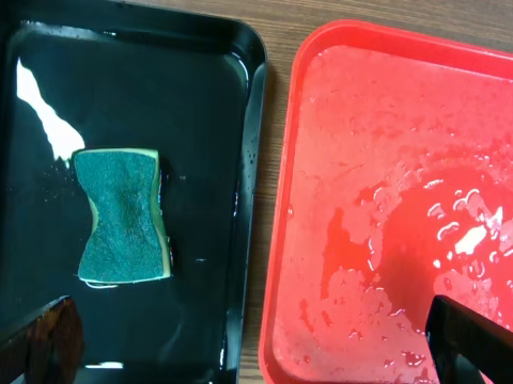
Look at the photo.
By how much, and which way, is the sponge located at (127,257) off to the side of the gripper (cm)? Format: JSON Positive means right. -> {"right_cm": -8.3}
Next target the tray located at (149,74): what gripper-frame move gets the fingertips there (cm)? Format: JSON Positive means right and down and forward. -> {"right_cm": -7.8, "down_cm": -3.9, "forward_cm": 19.5}
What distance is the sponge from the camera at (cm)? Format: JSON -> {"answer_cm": 22.6}
